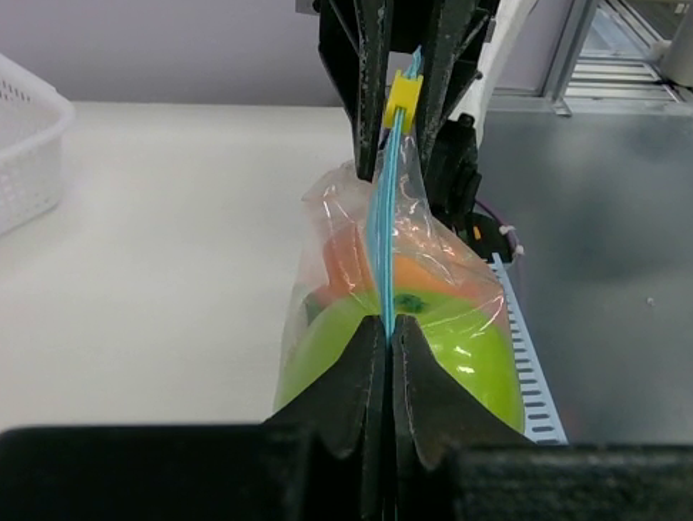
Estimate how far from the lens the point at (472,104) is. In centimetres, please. 45.6 cm
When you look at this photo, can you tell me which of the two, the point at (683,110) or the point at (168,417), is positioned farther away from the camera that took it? the point at (683,110)
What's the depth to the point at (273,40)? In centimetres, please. 70.7 cm
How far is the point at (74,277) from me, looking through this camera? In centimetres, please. 52.1 cm
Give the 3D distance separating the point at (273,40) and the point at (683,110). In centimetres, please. 60.5 cm
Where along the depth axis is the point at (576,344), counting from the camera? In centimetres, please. 49.2 cm
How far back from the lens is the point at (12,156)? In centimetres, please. 47.5 cm
